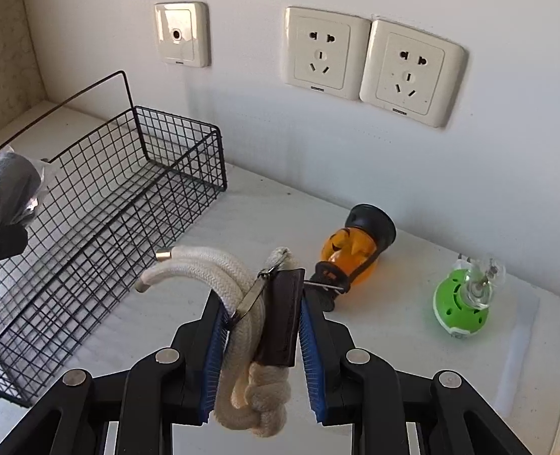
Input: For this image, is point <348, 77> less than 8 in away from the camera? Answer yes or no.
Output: No
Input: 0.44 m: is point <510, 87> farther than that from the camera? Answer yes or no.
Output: No
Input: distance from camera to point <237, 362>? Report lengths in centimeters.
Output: Around 10.4 cm
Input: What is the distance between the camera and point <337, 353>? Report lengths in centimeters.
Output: Around 8.3 cm
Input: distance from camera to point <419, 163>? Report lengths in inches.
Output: Around 11.5 in
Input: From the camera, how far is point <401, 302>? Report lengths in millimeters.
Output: Around 288 mm
